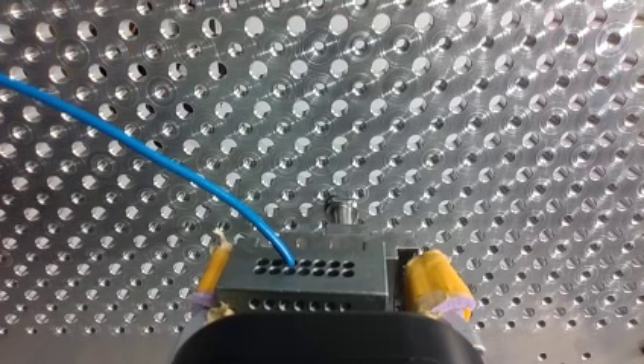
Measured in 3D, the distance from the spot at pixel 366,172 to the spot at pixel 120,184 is 5 in.
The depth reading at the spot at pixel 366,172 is 10 in.
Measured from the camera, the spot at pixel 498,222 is 10 in away.
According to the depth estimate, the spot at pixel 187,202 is 10 in from the camera.
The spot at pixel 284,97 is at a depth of 9 in.
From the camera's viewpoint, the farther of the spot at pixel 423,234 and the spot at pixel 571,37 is the spot at pixel 423,234.
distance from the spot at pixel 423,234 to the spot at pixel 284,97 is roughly 4 in
